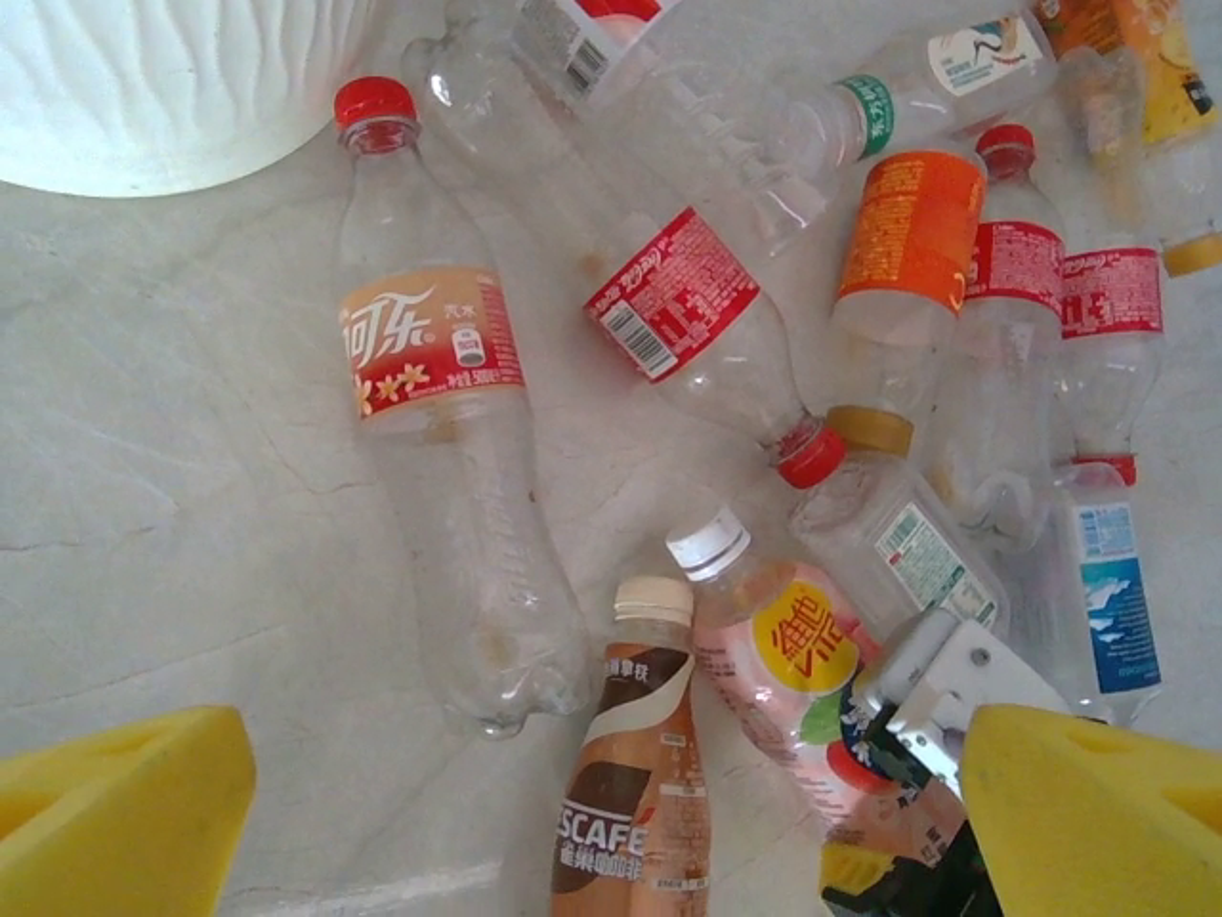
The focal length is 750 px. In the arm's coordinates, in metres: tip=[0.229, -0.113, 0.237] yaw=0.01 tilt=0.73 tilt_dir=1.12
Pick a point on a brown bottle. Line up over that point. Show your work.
Brown bottle: pixel (631, 841)
Going straight down, the gripper lands at: (394, 646)
Error right in the image ≈ 0.078 m
Error up in the image ≈ -0.068 m
Image right, in the arm's axes = (cos(yaw), sin(yaw)) = (cos(0.01), sin(0.01)) = (1.000, 0.010)
Image up, in the arm's axes = (-sin(yaw), cos(yaw)) = (-0.010, 1.000)
Move = error right × image right + error up × image up = 0.078 × (1.000, 0.010) + (-0.068) × (-0.010, 1.000) = (0.079, -0.067) m
Goal = tip + move = (0.229, -0.113) + (0.079, -0.067) = (0.308, -0.180) m
Length of the move = √(0.079² + (-0.067)²) = 0.104 m
Already lined up (within 0.02 m)? 0.104 ≥ 0.02, so no
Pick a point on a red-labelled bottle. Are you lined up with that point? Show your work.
Red-labelled bottle: pixel (673, 297)
Going straight down, the gripper lands at: (394, 646)
Error right in the image ≈ 0.092 m
Error up in the image ≈ 0.133 m
Image right, in the arm's axes = (cos(yaw), sin(yaw)) = (cos(0.01), sin(0.01)) = (1.000, 0.010)
Image up, in the arm's axes = (-sin(yaw), cos(yaw)) = (-0.010, 1.000)
Move = error right × image right + error up × image up = 0.092 × (1.000, 0.010) + 0.133 × (-0.010, 1.000) = (0.091, 0.134) m
Goal = tip + move = (0.229, -0.113) + (0.091, 0.134) = (0.320, 0.021) m
Length of the move = √(0.091² + 0.134²) = 0.162 m
Lined up (within 0.02 m)? 0.162 ≥ 0.02, so no
